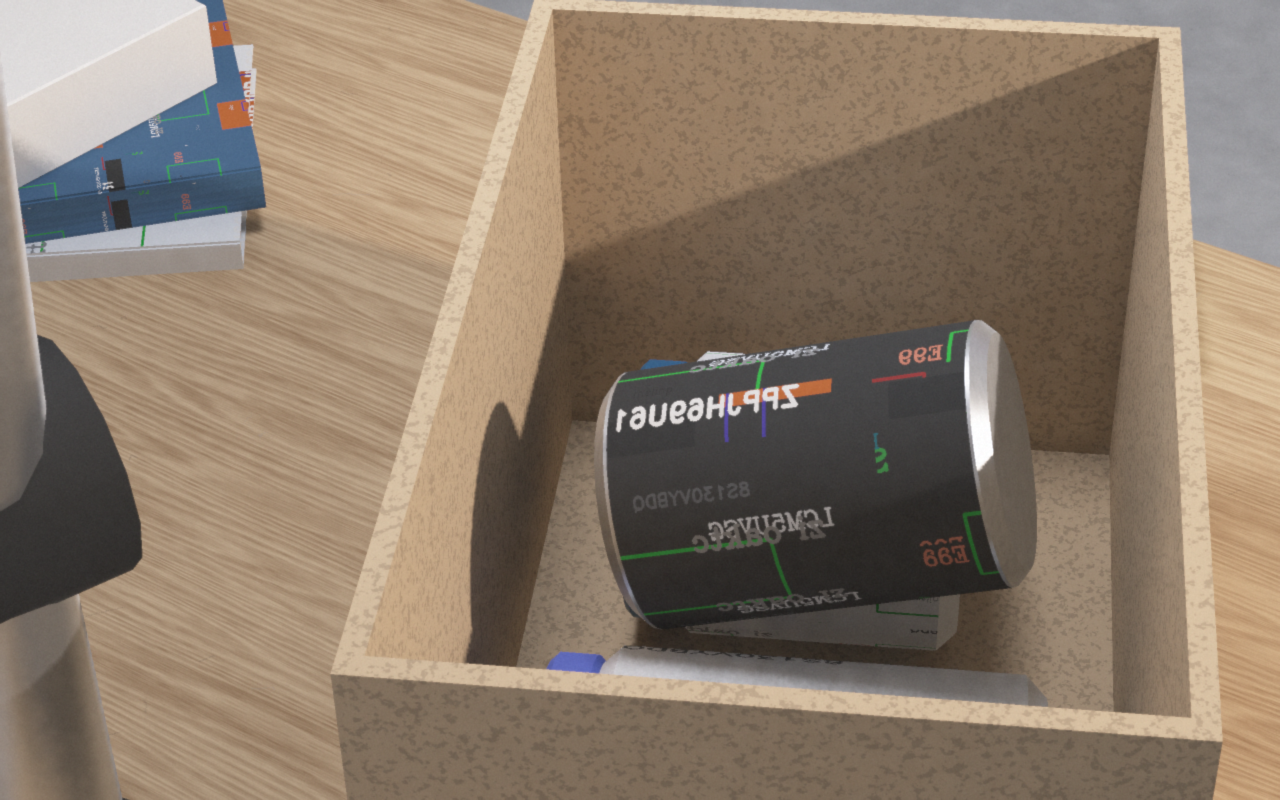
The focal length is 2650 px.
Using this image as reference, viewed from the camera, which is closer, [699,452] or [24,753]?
[24,753]

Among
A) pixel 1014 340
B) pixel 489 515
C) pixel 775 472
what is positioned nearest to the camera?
pixel 775 472

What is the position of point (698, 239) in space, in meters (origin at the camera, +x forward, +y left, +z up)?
(0.877, -0.019, 0.053)

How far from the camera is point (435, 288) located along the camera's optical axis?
1000 mm

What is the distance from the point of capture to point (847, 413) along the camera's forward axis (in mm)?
705

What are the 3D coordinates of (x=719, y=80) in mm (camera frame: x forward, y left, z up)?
(837, -25, 101)

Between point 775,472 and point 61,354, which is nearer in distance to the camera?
point 61,354

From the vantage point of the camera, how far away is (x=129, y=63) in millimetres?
1016

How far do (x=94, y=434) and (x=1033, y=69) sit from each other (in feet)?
1.103

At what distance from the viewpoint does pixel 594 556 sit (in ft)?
2.883

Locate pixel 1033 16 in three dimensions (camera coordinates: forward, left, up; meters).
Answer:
(2.757, -0.409, 0.399)

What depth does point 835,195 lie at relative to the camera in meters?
0.859

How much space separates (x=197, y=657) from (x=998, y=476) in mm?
288

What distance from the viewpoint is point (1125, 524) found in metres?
0.818

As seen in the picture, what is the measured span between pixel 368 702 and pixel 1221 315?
472mm

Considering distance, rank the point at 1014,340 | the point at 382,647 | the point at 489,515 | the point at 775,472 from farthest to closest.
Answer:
the point at 1014,340 > the point at 489,515 > the point at 775,472 > the point at 382,647

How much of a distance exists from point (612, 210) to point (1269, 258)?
1.655 m

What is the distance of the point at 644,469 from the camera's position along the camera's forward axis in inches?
28.31

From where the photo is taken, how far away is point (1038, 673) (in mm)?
832

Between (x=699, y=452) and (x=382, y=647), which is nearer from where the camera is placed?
(x=382, y=647)

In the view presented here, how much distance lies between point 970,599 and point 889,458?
6.81 inches

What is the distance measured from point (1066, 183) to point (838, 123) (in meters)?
0.075

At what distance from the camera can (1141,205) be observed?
0.836 metres
